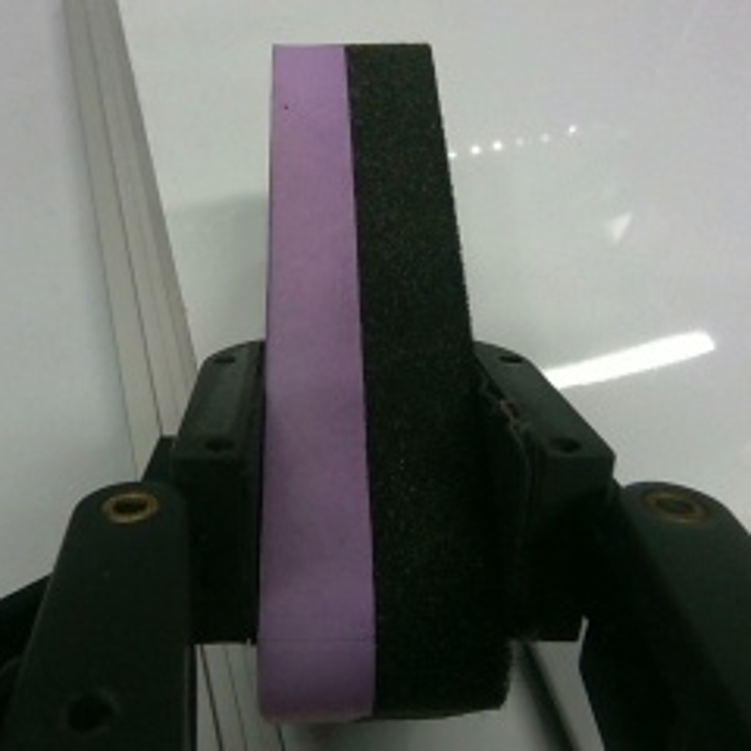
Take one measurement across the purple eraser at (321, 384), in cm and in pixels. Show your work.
Actual span ≈ 1.3 cm
Edge pixels: (267, 384), (361, 384)
Span in the image = 361 − 267 = 94 px
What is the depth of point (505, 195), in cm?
17.4
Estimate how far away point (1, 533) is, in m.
0.150
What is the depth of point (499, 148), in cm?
18.1
